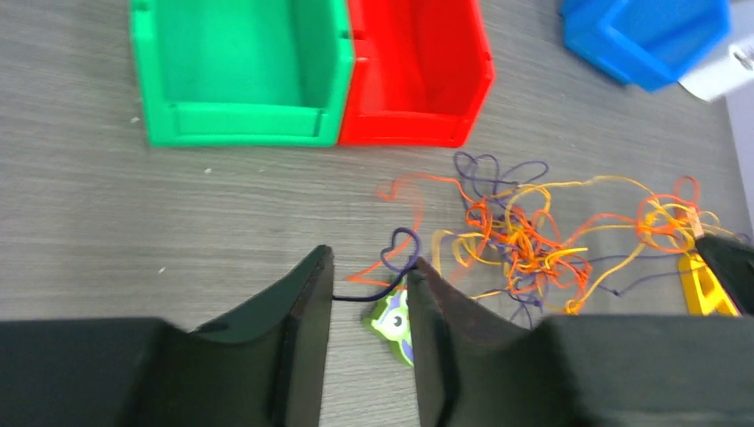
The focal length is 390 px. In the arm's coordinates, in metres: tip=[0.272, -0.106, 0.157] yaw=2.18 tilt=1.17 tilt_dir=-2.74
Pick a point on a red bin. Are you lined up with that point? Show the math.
Red bin: pixel (422, 77)
Going straight down, the gripper lands at: (284, 285)
Offset right in the picture ≈ 0.118 m
Offset up in the picture ≈ 0.198 m
Picture right, in the arm's axes = (cos(yaw), sin(yaw)) = (cos(2.18), sin(2.18)) = (-0.572, 0.820)
Picture up, in the arm's axes = (-sin(yaw), cos(yaw)) = (-0.820, -0.572)
Move = offset right · picture right + offset up · picture up = 0.118 · (-0.572, 0.820) + 0.198 · (-0.820, -0.572) = (-0.230, -0.016) m
New position = tip + move = (0.272, -0.106) + (-0.230, -0.016) = (0.042, -0.122) m
Distance to move = √((-0.230)² + (-0.016)²) = 0.231 m
Lined up (within 0.02 m)? 0.231 ≥ 0.02, so no
